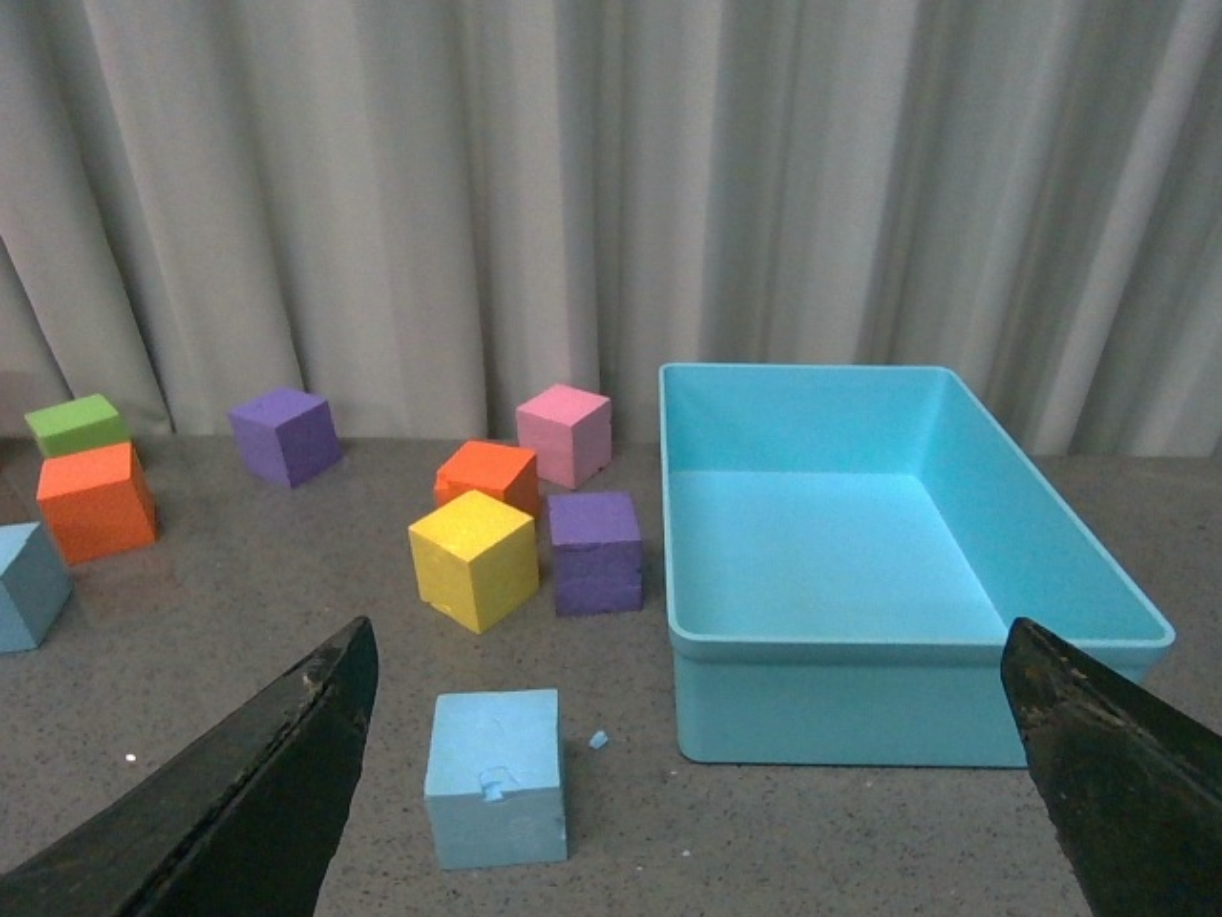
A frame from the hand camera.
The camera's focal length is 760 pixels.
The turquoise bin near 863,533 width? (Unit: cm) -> 28.2
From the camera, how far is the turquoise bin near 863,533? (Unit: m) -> 0.596
